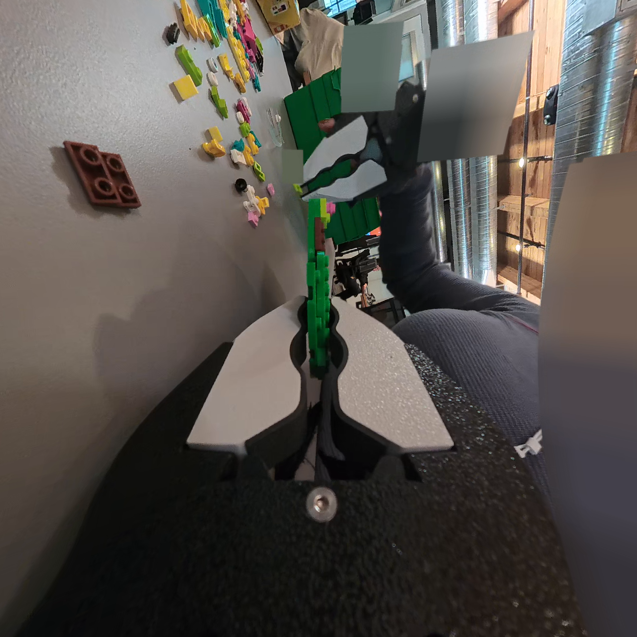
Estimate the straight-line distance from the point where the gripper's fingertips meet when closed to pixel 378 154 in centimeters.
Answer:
22.6

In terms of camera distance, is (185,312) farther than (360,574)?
Yes

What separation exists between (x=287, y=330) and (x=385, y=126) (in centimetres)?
26.6

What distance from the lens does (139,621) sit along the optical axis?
37 mm

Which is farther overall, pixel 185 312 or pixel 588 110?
pixel 588 110

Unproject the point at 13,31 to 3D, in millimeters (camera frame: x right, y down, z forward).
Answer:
(-77, -73, 68)

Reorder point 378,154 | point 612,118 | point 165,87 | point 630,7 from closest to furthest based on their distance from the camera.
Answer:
1. point 165,87
2. point 378,154
3. point 630,7
4. point 612,118

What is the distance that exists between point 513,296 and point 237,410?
45.9 centimetres

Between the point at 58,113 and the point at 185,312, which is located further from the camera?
the point at 185,312

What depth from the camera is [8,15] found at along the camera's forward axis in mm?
67

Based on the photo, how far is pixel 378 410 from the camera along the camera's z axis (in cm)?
7.2

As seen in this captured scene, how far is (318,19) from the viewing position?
159.8cm

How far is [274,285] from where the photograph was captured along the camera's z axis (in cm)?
21.8

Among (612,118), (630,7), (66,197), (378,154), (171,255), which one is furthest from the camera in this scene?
(612,118)

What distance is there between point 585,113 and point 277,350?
3.177 meters

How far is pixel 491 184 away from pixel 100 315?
5.380 metres

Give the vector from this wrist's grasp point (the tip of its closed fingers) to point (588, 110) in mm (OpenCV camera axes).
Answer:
(2000, -1536, 1839)

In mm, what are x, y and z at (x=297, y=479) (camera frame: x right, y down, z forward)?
(-13, 104, 173)

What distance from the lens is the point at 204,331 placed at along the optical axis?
0.116 m

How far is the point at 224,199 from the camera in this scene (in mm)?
164

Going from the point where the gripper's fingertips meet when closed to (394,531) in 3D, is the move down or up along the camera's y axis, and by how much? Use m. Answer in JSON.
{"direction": "down", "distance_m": 0.046}

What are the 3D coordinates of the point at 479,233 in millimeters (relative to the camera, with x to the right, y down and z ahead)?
(2806, -1488, 4655)

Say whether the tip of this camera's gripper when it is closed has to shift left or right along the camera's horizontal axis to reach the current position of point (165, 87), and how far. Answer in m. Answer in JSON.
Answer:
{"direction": "left", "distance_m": 0.074}

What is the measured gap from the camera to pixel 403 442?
0.064 metres

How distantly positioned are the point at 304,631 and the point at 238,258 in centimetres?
15.7

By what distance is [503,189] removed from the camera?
176.40 inches
